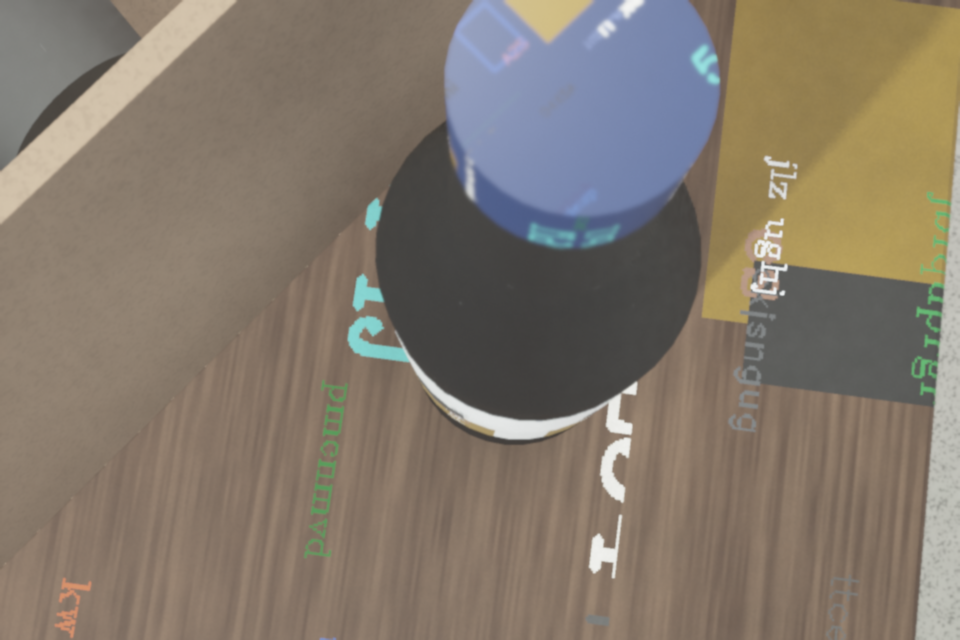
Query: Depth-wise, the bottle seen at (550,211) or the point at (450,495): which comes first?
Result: The bottle seen at (550,211).
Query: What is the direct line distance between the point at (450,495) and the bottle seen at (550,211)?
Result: ~23.3 centimeters.
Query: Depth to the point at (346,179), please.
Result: ~32.8 centimeters.
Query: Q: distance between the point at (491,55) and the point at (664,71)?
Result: ~1.9 centimeters.
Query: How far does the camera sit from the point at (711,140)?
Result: ~37.2 centimeters.
